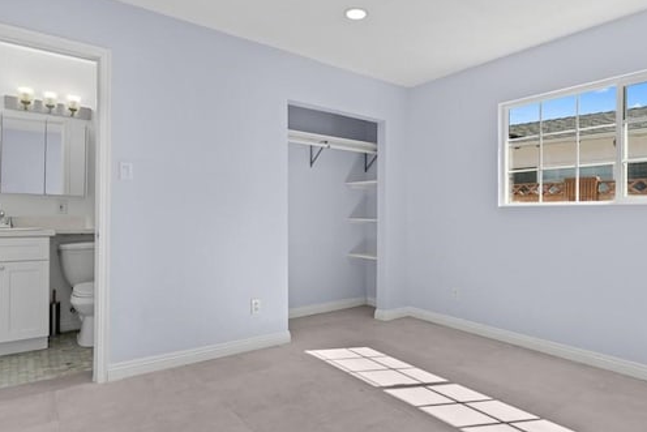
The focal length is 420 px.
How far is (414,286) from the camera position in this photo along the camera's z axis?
4.55 m

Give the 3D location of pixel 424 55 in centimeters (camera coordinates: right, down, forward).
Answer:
(91, -143, 375)

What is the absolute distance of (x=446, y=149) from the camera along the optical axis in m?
4.24

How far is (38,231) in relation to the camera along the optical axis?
347 cm

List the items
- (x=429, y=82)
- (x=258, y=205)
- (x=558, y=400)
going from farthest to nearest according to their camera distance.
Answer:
(x=429, y=82)
(x=258, y=205)
(x=558, y=400)

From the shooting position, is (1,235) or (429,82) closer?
(1,235)

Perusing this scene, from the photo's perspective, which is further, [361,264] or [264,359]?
[361,264]

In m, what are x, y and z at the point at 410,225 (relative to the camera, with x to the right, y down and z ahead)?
(0.97, 0.10, 4.60)

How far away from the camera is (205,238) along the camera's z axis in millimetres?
3229

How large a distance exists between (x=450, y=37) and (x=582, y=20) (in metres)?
0.93

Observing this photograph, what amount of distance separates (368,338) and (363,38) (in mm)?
2581

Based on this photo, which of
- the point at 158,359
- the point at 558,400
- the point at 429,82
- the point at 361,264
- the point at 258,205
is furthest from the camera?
the point at 361,264

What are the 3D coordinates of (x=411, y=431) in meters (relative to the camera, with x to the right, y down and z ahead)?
(0.45, 1.11, 2.09)

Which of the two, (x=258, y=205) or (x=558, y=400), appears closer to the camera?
(x=558, y=400)

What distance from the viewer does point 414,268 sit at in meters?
4.55

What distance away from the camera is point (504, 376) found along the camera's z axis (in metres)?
2.83

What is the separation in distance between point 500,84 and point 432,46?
2.48ft

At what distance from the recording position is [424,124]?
4.48 meters

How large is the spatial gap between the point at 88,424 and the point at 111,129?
1.79m

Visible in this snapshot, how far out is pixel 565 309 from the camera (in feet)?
10.6

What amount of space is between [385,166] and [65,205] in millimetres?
3263

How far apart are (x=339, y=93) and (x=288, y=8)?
1200 millimetres

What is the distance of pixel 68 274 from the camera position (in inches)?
153
